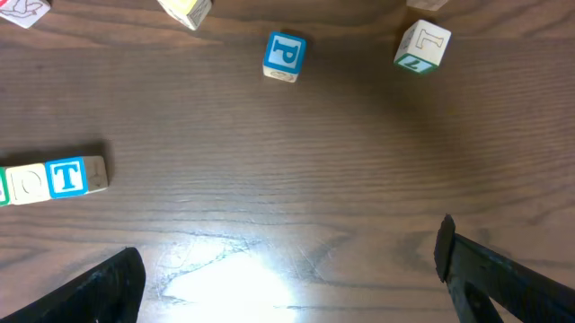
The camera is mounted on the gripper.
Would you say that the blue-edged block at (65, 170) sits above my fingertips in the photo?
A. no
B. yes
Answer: B.
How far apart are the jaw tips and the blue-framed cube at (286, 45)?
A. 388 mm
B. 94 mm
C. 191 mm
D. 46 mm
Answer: C.
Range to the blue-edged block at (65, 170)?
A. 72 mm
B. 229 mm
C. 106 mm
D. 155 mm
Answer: B.
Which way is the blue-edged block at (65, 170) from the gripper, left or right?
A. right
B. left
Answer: B.
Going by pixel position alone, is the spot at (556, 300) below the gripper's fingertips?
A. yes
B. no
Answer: A.
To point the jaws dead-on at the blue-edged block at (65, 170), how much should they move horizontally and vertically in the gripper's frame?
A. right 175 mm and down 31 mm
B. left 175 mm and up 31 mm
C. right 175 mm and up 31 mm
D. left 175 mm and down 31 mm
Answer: D.
